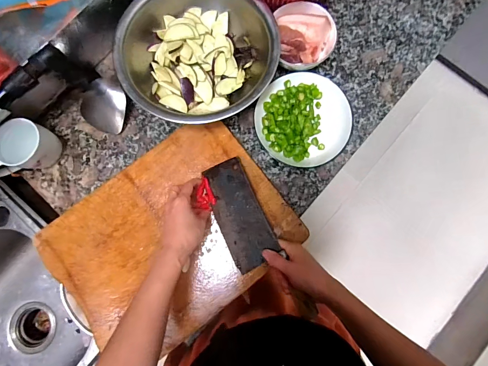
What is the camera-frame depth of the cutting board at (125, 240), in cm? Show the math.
Opposite edges: (79, 307), (263, 171)
Physical size across the view ≈ 39.6 cm
Size in pixels = sqrt((263 - 79)^2 + (307 - 171)^2) = 229 px
Focal length ≈ 300 px
Depth = focal length * physical size / size in pixels = 300 * 39.6 / 229 = 51.9 cm
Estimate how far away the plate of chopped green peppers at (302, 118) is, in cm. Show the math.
Opposite edges: (253, 120), (352, 120)
Physical size across the view ≈ 18.1 cm
Size in pixels = 352 - 253 = 99 px
Depth = focal length * physical size / size in pixels = 300 * 18.1 / 99 = 54.8 cm
